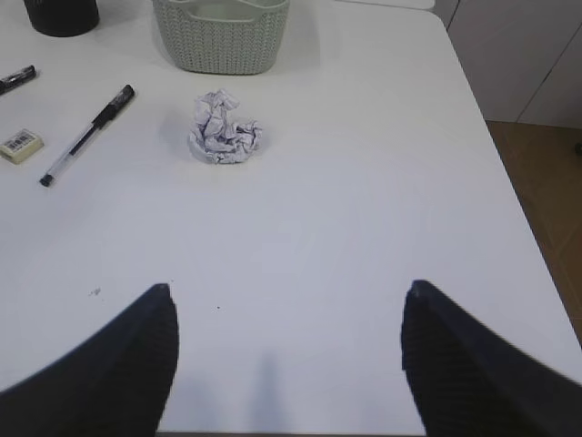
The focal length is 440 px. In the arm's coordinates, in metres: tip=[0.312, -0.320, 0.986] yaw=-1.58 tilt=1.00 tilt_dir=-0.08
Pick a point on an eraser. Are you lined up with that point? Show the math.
Eraser: at (25, 143)
Going straight down, the gripper lands at: (244, 412)
Offset right in the picture ~ -0.212 m
Offset up in the picture ~ 0.230 m
Picture right, in the arm's axes = (cos(yaw), sin(yaw)) = (cos(-1.58), sin(-1.58)) = (-0.009, -1.000)
Picture up, in the arm's axes = (-sin(yaw), cos(yaw)) = (1.000, -0.009)
Move = offset right * picture right + offset up * picture up = -0.212 * (-0.009, -1.000) + 0.230 * (1.000, -0.009) = (0.232, 0.210) m
Target = tip + move = (0.312, -0.320) + (0.232, 0.210) = (0.544, -0.110) m
Distance to move = sqrt(0.232**2 + 0.210**2) = 0.313 m
Lined up (within 0.02 m)? 0.313 >= 0.02, so no
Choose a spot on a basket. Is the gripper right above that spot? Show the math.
Basket: at (219, 36)
Going straight down, the gripper lands at: (244, 412)
Offset right in the picture ~ -0.043 m
Offset up in the picture ~ 0.364 m
Picture right, in the arm's axes = (cos(yaw), sin(yaw)) = (cos(-1.58), sin(-1.58)) = (-0.009, -1.000)
Picture up, in the arm's axes = (-sin(yaw), cos(yaw)) = (1.000, -0.009)
Move = offset right * picture right + offset up * picture up = -0.043 * (-0.009, -1.000) + 0.364 * (1.000, -0.009) = (0.364, 0.040) m
Target = tip + move = (0.312, -0.320) + (0.364, 0.040) = (0.676, -0.280) m
Distance to move = sqrt(0.364**2 + 0.040**2) = 0.366 m
Lined up (within 0.02 m)? 0.366 >= 0.02, so no
